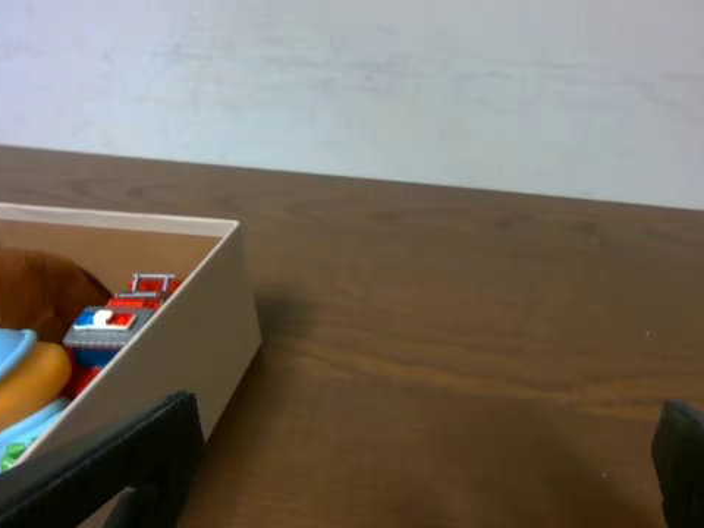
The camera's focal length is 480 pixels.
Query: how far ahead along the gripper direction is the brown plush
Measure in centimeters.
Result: The remaining forward travel before the fingers are even with the brown plush is 16cm.
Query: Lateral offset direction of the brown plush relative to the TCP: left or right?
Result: With respect to the fingers, the brown plush is located on the left.
